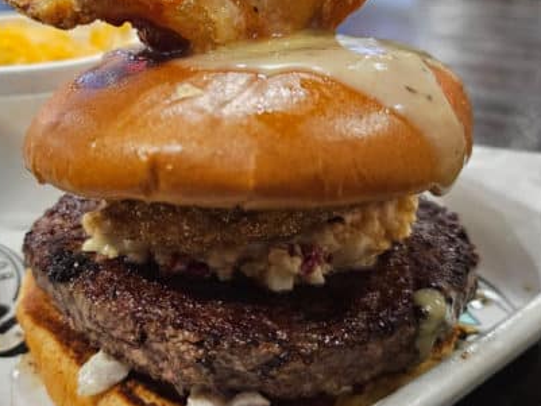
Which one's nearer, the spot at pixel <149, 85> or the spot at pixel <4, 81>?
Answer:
the spot at pixel <149, 85>
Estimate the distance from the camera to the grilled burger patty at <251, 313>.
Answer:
276 mm
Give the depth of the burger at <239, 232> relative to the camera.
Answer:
280 mm
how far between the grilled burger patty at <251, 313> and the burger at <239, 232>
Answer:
21 mm
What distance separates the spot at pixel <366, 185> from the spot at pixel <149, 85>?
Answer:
59 mm
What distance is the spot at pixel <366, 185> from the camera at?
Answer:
255 mm
